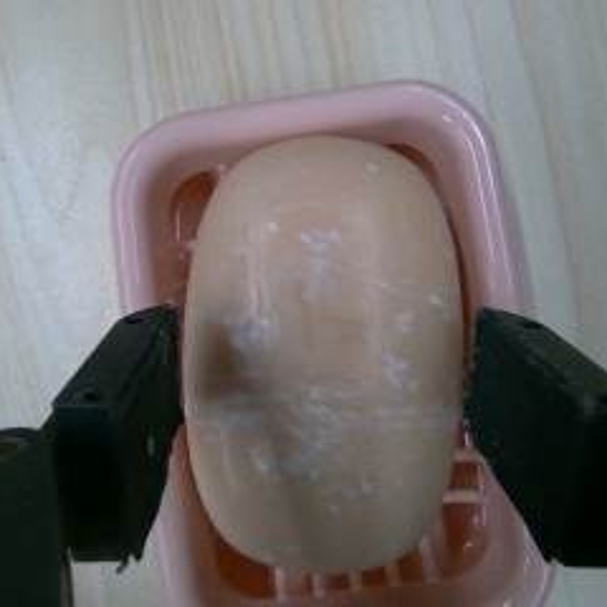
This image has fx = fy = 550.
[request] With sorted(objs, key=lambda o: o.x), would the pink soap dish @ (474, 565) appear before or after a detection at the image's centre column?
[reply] after
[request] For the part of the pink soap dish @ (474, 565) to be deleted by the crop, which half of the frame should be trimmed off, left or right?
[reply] right
